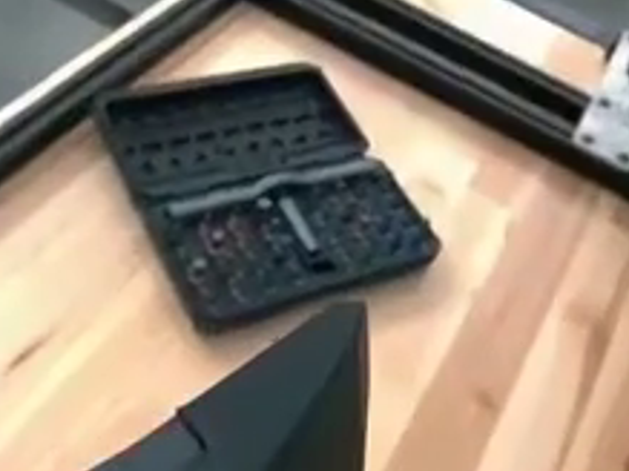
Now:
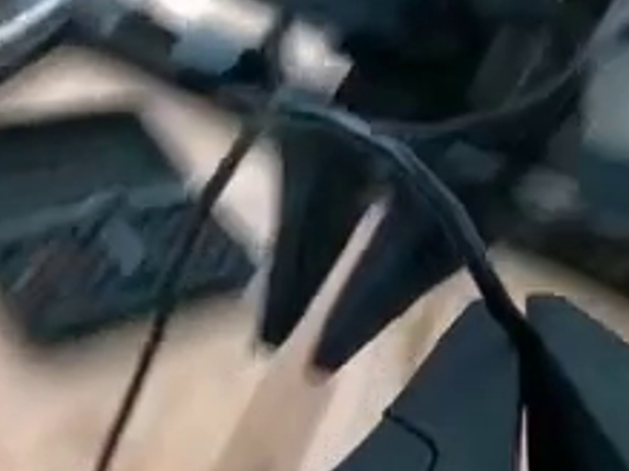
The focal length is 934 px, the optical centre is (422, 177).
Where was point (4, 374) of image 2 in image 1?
[178, 360]
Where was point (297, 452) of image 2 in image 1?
[472, 456]
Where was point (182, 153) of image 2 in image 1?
[359, 121]
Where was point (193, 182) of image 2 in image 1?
[372, 152]
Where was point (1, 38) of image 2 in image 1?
out of view
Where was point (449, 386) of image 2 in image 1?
on the gripper
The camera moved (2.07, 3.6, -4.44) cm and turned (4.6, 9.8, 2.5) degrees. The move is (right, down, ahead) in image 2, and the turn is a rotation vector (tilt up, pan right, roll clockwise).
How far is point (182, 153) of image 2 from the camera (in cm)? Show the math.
In image 1: (359, 121)
Lens distortion: small
Without the rotation = (359, 121) rotated by (-4.6, -9.8, -2.5) degrees = (194, 202)
Disparity in y = 202 - 153 = 49 px
Pixels from centre = 202 - 177 = 25 px
Depth = (focal length * move down - pixels from centre * move ahead) / disparity = (934 * 3.6 - 25 * (-4.44)) / 49 = (3362.4 - (-111)) / 49 = 3473.4 / 49 = 70.9 cm
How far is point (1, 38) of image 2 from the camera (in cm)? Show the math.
In image 1: out of view, so can't triangulate
Estimated depth: about 71.3 cm
